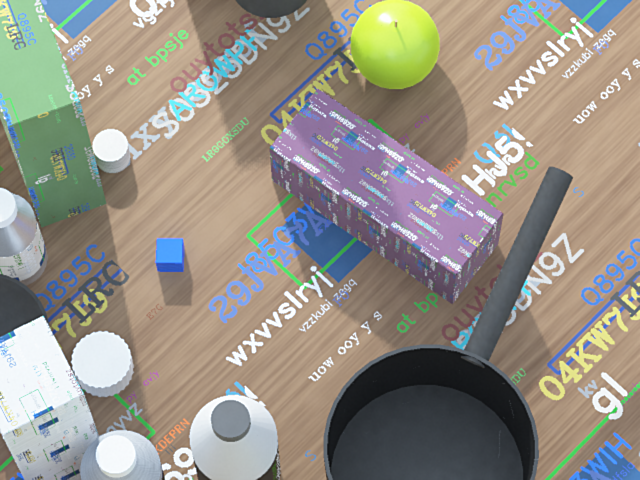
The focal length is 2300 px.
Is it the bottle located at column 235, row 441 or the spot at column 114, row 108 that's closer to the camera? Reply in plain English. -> The bottle located at column 235, row 441, I think.
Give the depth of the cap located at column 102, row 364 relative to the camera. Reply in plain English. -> 6.3 ft from the camera.
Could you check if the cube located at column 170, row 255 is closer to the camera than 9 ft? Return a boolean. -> True
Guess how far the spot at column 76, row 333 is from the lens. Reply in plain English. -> The camera is 6.4 ft from the spot at column 76, row 333.
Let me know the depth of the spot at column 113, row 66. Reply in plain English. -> That's 6.7 ft.
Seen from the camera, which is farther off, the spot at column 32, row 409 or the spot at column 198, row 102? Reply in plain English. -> My answer is the spot at column 198, row 102.
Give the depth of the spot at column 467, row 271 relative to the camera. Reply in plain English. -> 6.3 ft from the camera.
